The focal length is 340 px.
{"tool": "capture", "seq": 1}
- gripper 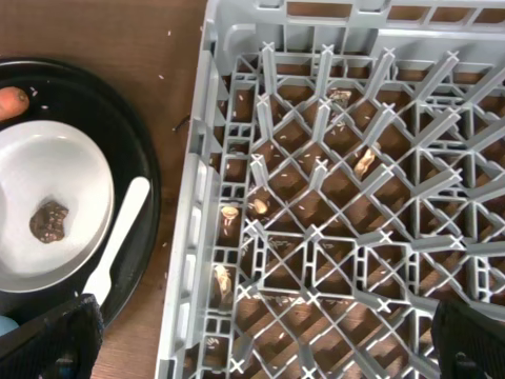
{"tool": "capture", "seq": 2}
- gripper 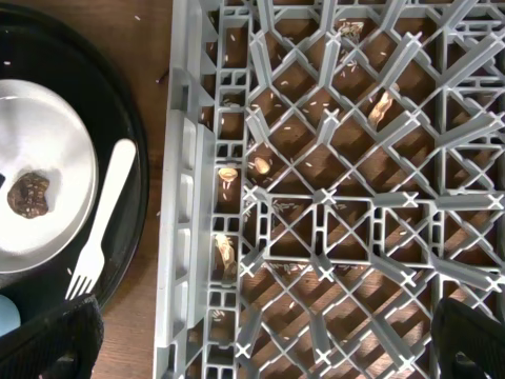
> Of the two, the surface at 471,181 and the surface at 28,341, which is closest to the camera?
The nearer one is the surface at 28,341.
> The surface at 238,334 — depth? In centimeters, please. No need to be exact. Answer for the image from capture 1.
Close to 33 cm.
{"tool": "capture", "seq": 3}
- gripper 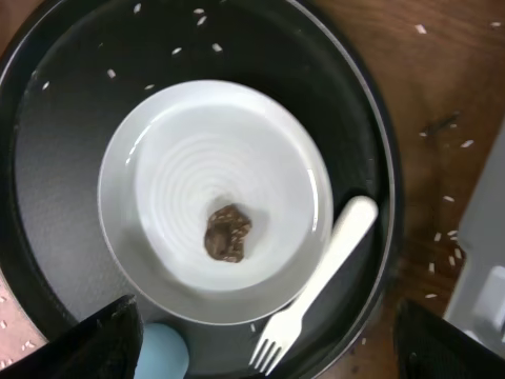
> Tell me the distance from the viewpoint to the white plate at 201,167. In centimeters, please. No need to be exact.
27 cm, roughly.
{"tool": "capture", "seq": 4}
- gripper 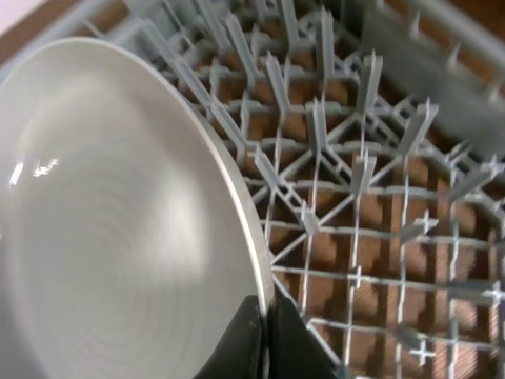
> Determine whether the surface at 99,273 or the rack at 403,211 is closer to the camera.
the surface at 99,273
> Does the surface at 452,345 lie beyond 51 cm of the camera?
no
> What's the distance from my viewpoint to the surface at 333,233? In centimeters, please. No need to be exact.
Close to 30 cm.
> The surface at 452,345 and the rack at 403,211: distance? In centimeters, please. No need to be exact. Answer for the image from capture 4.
Around 11 cm.
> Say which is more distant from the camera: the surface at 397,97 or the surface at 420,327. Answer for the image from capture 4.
My answer is the surface at 397,97.
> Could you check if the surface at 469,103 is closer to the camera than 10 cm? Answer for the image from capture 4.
no
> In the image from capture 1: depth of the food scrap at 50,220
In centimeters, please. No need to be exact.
About 37 cm from the camera.
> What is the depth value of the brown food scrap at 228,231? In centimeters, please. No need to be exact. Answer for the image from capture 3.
Depth: 26 cm.
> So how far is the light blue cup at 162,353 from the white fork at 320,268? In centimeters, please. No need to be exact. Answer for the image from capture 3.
About 14 cm.
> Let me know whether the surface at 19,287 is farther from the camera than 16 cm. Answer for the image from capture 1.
yes
